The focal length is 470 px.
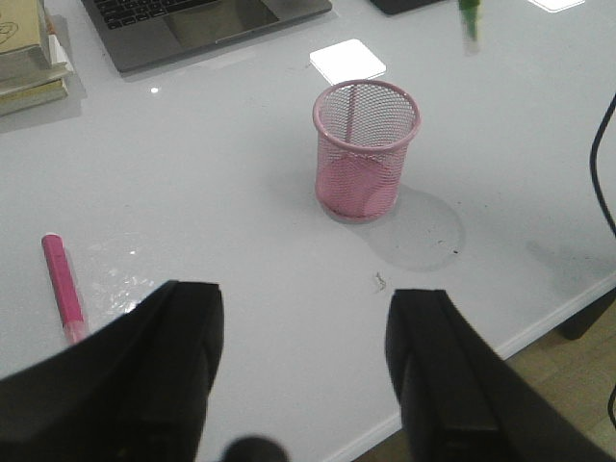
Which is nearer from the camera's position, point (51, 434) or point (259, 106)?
point (51, 434)

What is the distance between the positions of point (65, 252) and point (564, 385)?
1.098 m

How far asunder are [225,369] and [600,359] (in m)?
1.091

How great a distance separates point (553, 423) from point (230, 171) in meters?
0.435

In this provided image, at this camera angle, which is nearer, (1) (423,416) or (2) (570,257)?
(1) (423,416)

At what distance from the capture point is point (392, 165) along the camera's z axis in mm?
389

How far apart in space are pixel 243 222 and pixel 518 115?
0.333 m

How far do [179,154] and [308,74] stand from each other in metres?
0.193

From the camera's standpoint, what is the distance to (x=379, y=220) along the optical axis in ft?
1.465

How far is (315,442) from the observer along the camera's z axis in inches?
13.06

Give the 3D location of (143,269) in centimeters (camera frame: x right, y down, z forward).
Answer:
(-14.5, 5.2, 41.6)

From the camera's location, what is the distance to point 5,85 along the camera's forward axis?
521 mm

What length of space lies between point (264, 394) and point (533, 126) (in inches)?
15.83

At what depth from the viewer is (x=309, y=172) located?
0.484 meters

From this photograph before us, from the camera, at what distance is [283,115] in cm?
53.7

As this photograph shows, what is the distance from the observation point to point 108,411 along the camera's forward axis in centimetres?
7.3

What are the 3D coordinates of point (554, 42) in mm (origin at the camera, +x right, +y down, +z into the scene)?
(321, -218, 622)

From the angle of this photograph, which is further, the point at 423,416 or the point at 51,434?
the point at 423,416

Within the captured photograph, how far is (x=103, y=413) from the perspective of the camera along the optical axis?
7.2 cm

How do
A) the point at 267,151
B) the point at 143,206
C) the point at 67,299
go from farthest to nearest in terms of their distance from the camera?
1. the point at 267,151
2. the point at 143,206
3. the point at 67,299

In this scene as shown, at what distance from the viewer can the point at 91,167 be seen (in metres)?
0.488

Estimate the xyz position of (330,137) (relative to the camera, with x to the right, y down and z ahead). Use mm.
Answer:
(17, -57, 370)

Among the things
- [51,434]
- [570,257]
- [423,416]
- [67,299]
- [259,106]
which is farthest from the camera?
[259,106]
